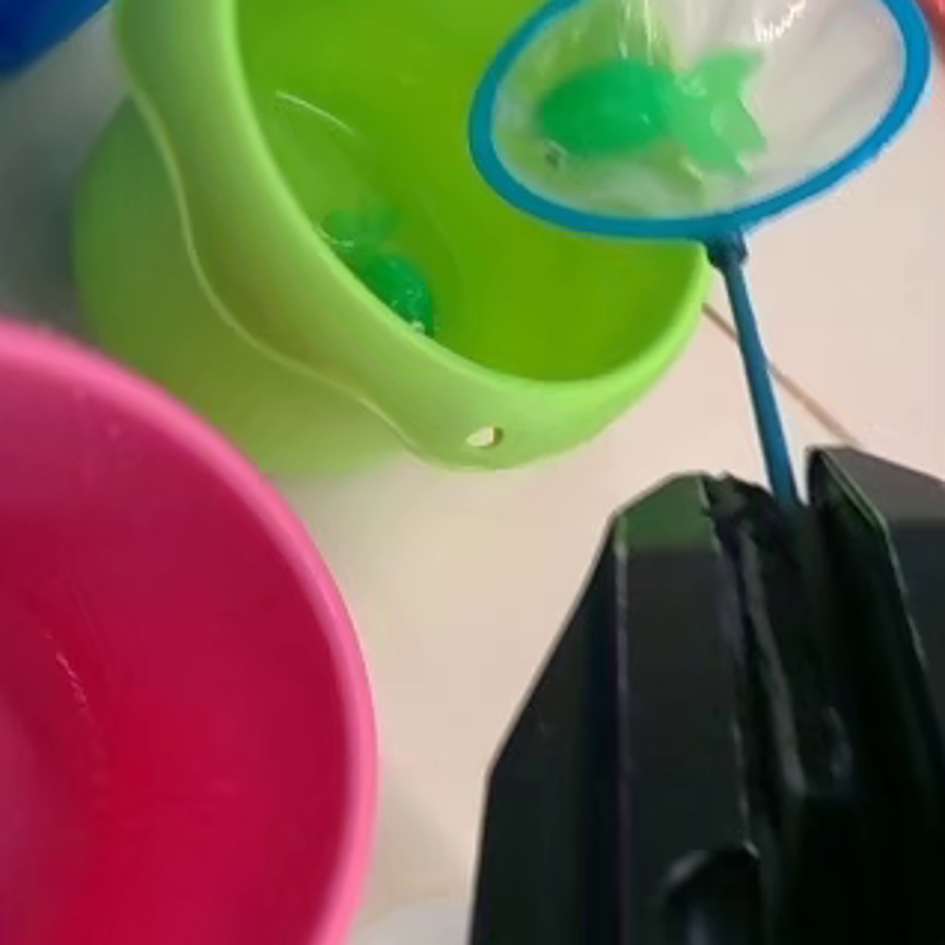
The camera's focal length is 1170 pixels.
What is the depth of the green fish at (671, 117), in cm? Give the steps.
True span ~ 3.5 cm
Opposite edges: (539, 126), (747, 112)
Span in the image = sqrt((747 - 539)**2 + (126 - 112)**2) = 208 px
Distance = focal length * true span / span in the image = 1170 * 3.5 / 208 = 19.7 cm
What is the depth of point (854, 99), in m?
0.189
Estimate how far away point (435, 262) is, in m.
0.260
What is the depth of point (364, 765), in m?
0.160
